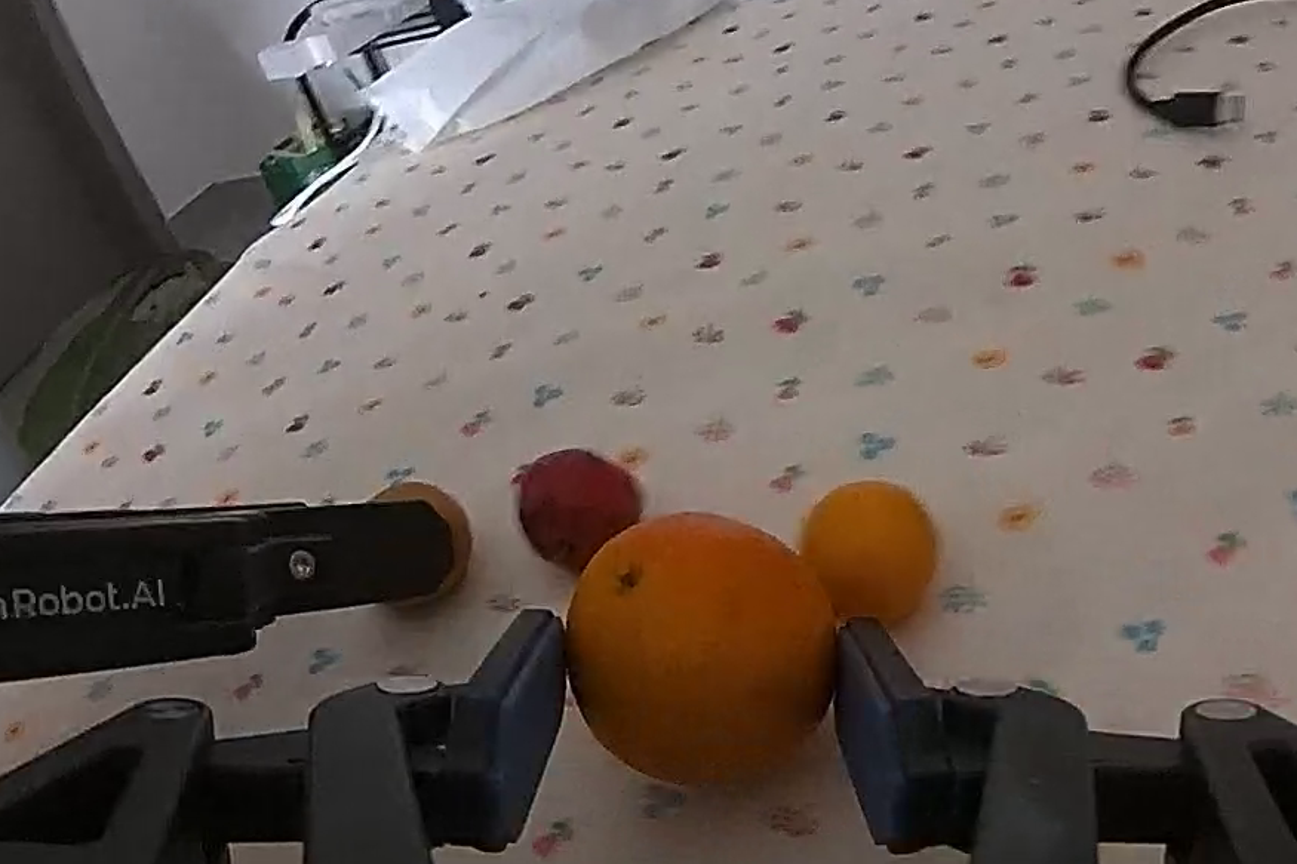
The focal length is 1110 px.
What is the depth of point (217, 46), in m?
2.27
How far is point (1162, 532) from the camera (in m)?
0.18
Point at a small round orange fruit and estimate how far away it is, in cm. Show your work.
Position in the image: (703, 627)
Opposite edges: (701, 514), (701, 784)
Size in pixels = 784 - 514 = 270 px
Physical size ≈ 3.3 cm
Depth = focal length × physical size / size in pixels = 1110 × 3.3 / 270 = 13.6 cm
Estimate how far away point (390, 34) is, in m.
1.92
